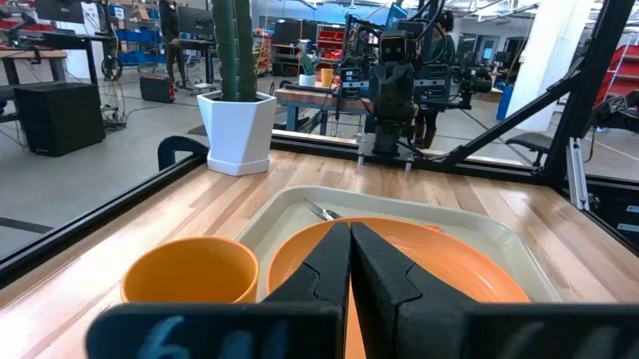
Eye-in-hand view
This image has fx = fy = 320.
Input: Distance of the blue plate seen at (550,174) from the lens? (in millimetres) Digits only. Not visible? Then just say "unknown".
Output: unknown
Input: What's the distance from my viewpoint to the plate seen at (460,269)? (in millimetres) Digits only. Not visible? Then just say "unknown".
Output: 360
Input: Where in the image can you see any cup? Not visible? Then just say "unknown".
Output: (190,271)
